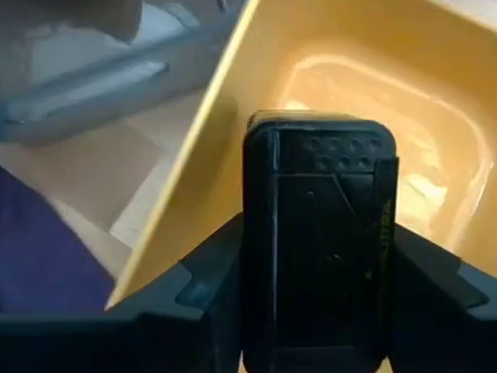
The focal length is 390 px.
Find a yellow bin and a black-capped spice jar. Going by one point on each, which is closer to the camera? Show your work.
Yellow bin: pixel (374, 103), depth ≈ 19.8 cm
Black-capped spice jar: pixel (320, 211), depth ≈ 8.1 cm
Compare the depths: 8.1 < 19.8
Closer to the camera: black-capped spice jar
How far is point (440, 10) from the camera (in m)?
0.15
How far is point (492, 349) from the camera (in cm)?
5.5
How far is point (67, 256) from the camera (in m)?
0.18
